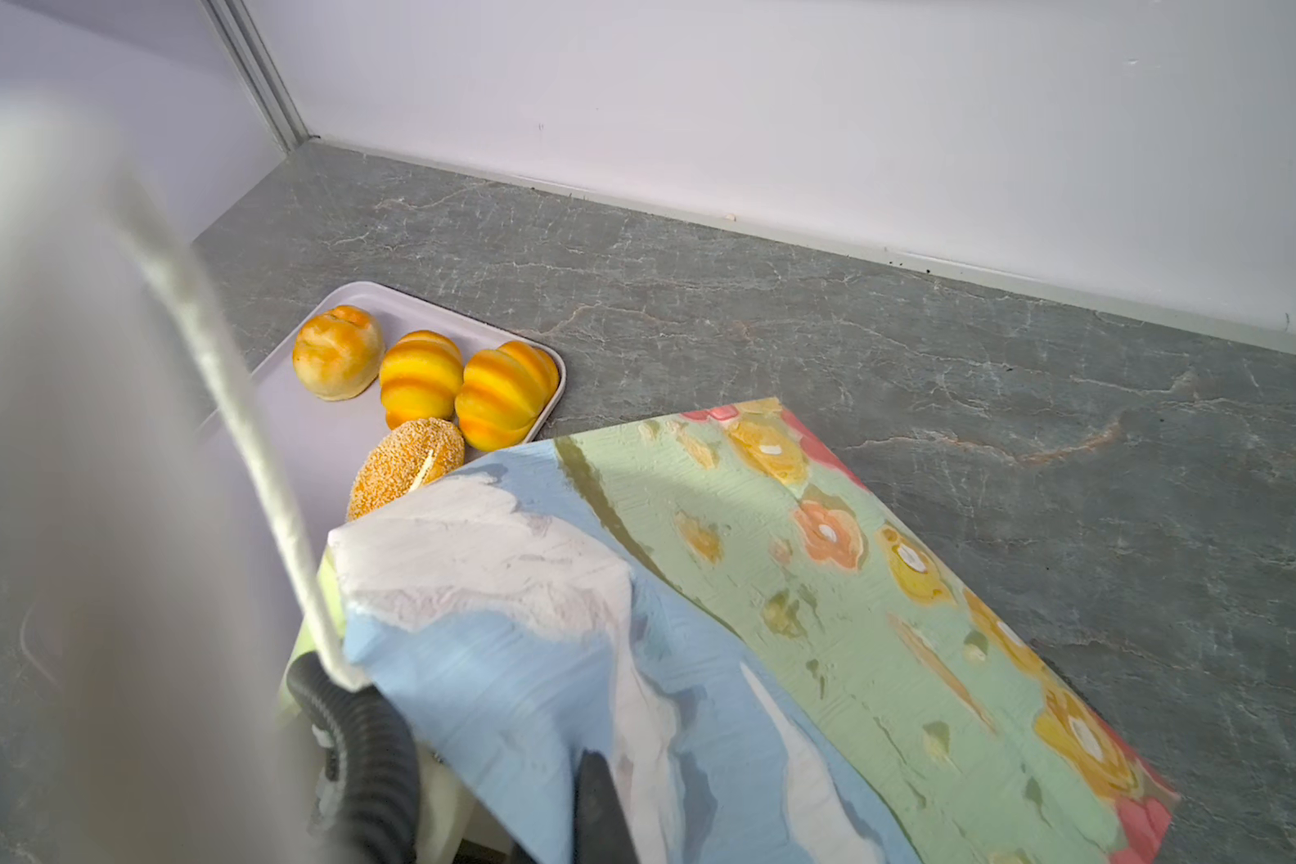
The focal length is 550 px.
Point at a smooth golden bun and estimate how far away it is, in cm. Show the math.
Pixel: (339, 349)
Edges: (296, 372), (380, 337)
Apparent span = √((380 - 296)² + (372 - 337)²) = 91 px
True span ≈ 7.4 cm
Depth = focal length · true span / apparent span = 550 · 7.4 / 91 = 44.7 cm
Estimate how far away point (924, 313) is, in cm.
44.1
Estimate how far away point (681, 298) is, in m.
0.488
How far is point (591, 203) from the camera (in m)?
0.574
